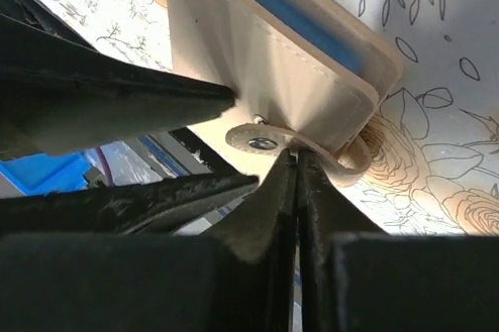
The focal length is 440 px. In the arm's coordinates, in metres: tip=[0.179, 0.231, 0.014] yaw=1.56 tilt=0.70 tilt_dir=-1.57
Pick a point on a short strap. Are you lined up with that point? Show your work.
Short strap: pixel (258, 141)
Spot straight below the gripper: (323, 131)
Offset right in the image ≈ -0.012 m
Offset up in the image ≈ 0.006 m (measured in the arm's xy plane; from this camera angle, the point appears below the landing spot)
Image right, in the arm's axes = (cos(yaw), sin(yaw)) = (cos(1.56), sin(1.56)) = (0.011, 1.000)
Image up, in the arm's axes = (-sin(yaw), cos(yaw)) = (-1.000, 0.011)
Move = offset right · image right + offset up · image up = -0.012 · (0.011, 1.000) + 0.006 · (-1.000, 0.011) = (-0.006, -0.012) m
Goal = tip + move = (0.179, 0.231) + (-0.006, -0.012) = (0.173, 0.219) m
Length of the move = √((-0.006)² + (-0.012)²) = 0.013 m
Lined up (within 0.02 m)? 0.013 < 0.02, so yes
